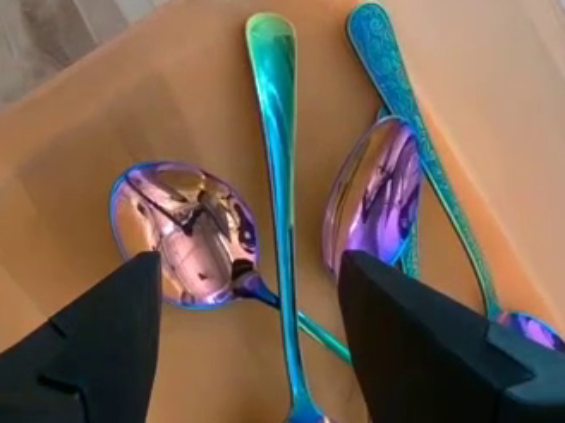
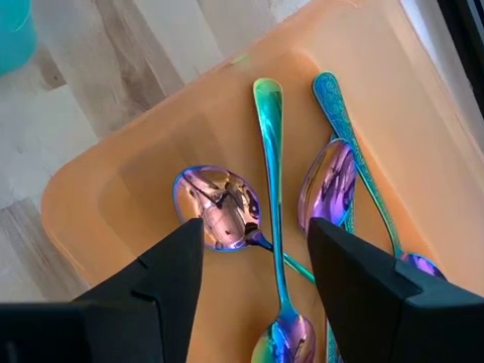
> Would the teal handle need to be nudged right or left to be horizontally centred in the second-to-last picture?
left
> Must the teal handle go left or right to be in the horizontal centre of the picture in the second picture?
left
